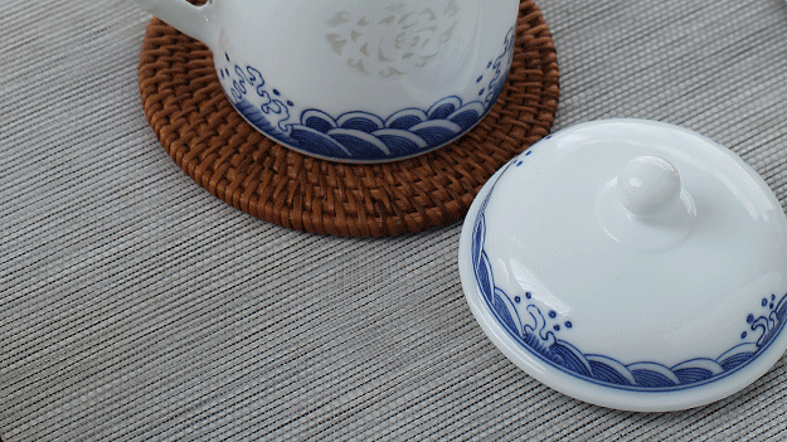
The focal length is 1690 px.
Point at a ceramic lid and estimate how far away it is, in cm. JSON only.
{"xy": [632, 266], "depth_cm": 43.0}
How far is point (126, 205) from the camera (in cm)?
48.4
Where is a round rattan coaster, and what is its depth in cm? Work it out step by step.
Position in the image: (333, 181)
Edges: (151, 125), (537, 140)
Size in the image = √((537 - 151)² + (140 - 125)²) = 386 px
Real size ≈ 11.1 cm
Depth = focal length · real size / size in the image = 1690 · 11.1 / 386 = 48.6 cm
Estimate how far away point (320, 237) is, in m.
0.478
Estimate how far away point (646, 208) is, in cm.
42.8
